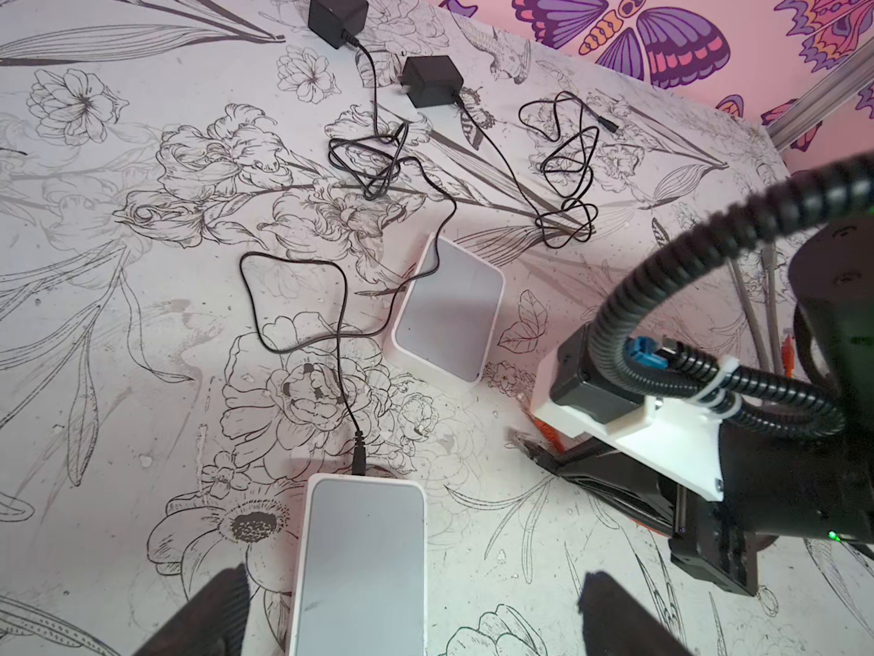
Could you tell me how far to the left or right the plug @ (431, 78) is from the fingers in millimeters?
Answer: 22 millimetres right
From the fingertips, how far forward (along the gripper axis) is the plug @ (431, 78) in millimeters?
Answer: 391 millimetres
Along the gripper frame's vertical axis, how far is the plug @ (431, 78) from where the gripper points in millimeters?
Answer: 134 millimetres up
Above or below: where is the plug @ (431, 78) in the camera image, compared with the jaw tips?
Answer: above
